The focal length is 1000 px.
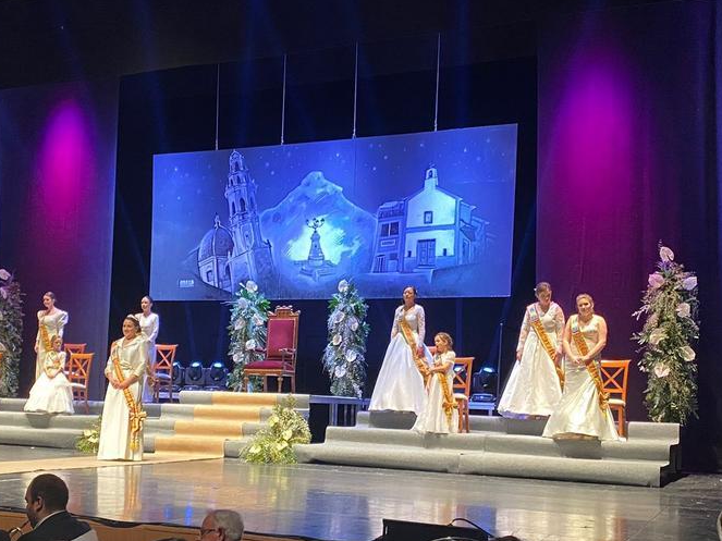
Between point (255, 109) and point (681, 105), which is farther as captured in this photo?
point (255, 109)

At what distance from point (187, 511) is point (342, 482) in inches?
96.1

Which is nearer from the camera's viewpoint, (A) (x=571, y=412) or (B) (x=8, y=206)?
(A) (x=571, y=412)

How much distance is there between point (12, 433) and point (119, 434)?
2.42 metres

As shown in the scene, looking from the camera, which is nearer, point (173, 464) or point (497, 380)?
point (173, 464)

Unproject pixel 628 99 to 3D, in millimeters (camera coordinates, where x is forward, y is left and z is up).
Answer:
(10998, -2829, 1799)

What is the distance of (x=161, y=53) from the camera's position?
11.5 meters

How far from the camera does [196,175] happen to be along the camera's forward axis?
46.9ft

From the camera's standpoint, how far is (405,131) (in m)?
13.7

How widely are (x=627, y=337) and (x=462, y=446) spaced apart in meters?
2.21

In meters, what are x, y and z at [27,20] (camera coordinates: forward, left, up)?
(12.15, 4.06, 3.05)

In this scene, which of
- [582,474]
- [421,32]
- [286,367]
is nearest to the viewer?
[582,474]

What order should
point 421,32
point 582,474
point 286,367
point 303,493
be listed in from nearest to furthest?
point 303,493 → point 582,474 → point 421,32 → point 286,367

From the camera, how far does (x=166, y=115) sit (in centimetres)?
1512

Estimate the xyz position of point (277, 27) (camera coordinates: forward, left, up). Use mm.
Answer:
(10835, 905, 2582)

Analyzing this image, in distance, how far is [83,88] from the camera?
46.6ft

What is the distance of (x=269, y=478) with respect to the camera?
8388mm

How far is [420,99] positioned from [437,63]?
796mm

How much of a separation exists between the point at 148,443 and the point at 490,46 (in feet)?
20.6

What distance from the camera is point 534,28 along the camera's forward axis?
39.8 ft

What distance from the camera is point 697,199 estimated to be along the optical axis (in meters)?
10.5

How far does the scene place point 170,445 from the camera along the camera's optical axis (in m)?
10.8

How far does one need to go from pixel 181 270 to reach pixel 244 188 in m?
1.53
